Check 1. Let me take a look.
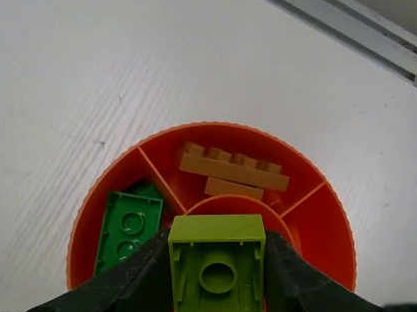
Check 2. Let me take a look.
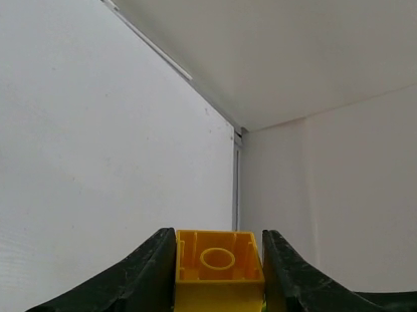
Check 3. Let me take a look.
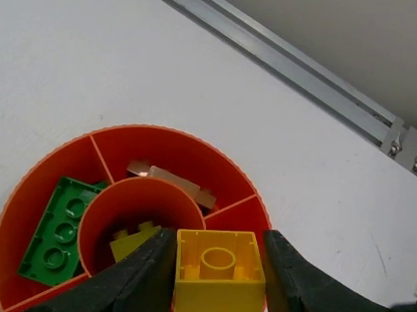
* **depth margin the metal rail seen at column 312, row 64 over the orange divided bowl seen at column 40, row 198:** 201 millimeters
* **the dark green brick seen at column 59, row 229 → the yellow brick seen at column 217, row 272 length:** 141 millimeters
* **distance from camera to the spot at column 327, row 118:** 385 millimeters
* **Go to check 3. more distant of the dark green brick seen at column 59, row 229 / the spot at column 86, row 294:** the dark green brick seen at column 59, row 229
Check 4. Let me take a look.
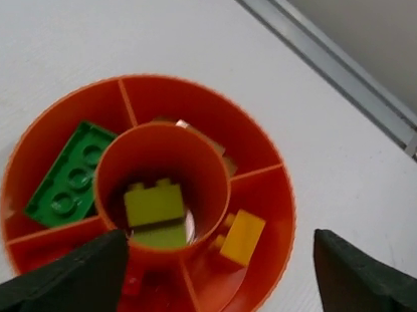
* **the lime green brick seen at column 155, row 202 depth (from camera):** 223 millimeters
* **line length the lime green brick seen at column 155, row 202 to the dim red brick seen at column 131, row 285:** 47 millimeters
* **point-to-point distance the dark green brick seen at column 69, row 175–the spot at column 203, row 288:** 109 millimeters
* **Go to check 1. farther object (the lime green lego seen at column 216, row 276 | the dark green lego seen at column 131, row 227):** the dark green lego
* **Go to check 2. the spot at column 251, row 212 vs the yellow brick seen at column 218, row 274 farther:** the spot at column 251, row 212
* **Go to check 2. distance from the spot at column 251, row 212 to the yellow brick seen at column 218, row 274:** 763 millimeters
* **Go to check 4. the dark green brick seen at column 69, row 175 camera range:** 230 millimeters
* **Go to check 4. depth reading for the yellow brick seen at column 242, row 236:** 239 millimeters
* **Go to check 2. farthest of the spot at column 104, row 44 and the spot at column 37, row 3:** the spot at column 104, row 44
